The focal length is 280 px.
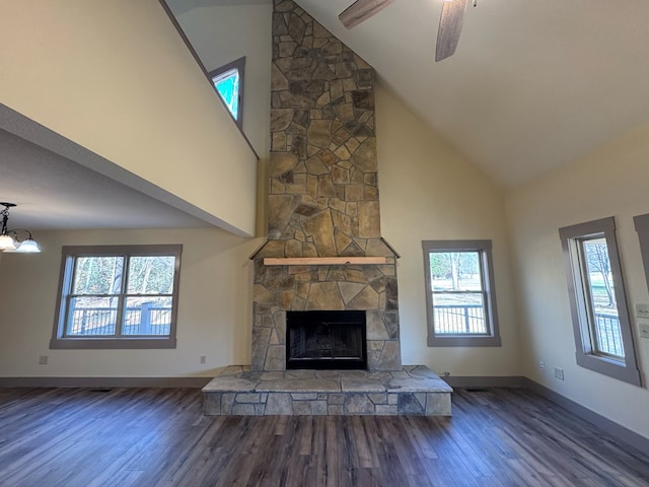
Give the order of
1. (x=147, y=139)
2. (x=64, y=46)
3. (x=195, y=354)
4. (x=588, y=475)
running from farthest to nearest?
(x=195, y=354), (x=588, y=475), (x=147, y=139), (x=64, y=46)

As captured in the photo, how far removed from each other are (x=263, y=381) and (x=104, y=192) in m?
2.84

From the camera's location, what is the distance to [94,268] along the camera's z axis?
480 cm

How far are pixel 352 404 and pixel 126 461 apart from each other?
7.46ft

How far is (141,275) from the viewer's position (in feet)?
15.5

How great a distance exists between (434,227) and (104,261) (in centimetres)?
555

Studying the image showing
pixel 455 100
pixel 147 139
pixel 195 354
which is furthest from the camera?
pixel 195 354

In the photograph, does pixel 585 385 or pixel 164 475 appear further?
pixel 585 385

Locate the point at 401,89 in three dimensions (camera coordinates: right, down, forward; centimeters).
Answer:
(120, -241, 445)

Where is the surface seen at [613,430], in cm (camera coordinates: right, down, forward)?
(290, 188, 285)

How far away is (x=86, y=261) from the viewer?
482 cm

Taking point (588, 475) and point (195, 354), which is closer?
point (588, 475)

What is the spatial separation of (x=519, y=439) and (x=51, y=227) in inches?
276

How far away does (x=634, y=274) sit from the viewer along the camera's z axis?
269 centimetres

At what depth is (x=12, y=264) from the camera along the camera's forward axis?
4.65 m

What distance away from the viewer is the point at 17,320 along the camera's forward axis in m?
4.53

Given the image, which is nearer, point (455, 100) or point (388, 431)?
point (388, 431)

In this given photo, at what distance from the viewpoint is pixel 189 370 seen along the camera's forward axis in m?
4.41

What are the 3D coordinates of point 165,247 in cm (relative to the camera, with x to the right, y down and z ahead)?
(-262, 6, 468)

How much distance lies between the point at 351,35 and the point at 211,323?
4.88m

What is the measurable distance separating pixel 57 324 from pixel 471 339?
649cm

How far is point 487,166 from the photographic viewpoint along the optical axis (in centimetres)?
439

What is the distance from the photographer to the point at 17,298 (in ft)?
15.0
